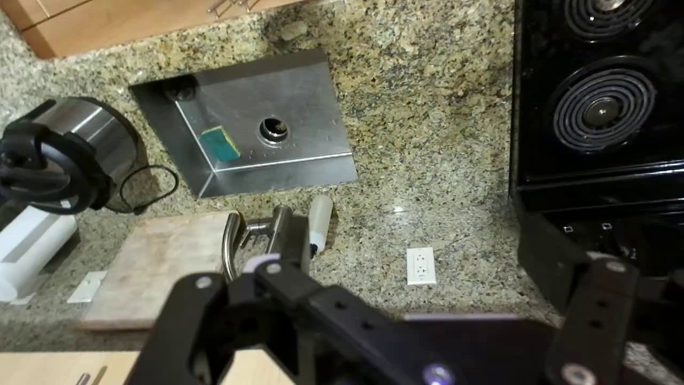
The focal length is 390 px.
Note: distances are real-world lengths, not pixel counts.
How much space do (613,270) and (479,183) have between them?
38.62 inches

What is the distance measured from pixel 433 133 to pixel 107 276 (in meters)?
1.070

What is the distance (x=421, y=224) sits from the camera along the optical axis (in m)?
1.120

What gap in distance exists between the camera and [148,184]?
1213mm

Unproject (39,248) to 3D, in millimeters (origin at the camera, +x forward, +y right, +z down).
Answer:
(1279, -992, 180)

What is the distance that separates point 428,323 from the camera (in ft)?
0.310

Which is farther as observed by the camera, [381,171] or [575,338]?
[381,171]

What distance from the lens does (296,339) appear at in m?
0.101

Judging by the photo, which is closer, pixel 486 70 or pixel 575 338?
pixel 575 338

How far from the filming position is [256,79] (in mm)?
1051

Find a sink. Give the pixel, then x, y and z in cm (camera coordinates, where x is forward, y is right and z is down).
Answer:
(256,107), at (111.1, -24.9, -24.4)

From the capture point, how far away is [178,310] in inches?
3.74

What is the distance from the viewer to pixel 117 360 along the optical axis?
0.627 metres

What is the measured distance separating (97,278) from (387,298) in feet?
3.222

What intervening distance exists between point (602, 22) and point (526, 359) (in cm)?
85.1

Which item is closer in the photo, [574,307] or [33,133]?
[574,307]

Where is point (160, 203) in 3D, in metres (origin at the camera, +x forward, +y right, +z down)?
(1.272, -0.598, 0.033)

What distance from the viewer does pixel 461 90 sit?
889 millimetres
